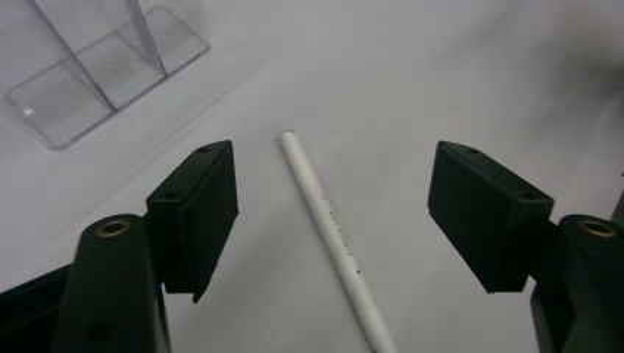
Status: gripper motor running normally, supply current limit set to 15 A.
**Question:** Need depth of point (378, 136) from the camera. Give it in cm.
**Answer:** It's roughly 23 cm from the lens.

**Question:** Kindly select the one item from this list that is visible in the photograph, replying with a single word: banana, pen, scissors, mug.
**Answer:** Pen

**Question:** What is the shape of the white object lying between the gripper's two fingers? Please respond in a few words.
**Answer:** Long, thin and cylindrical

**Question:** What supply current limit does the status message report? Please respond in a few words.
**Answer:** 15 A

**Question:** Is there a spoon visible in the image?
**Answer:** No, there is no spoon visible in the image.

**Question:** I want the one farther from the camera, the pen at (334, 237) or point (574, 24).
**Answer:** Point (574, 24), it's more distant.

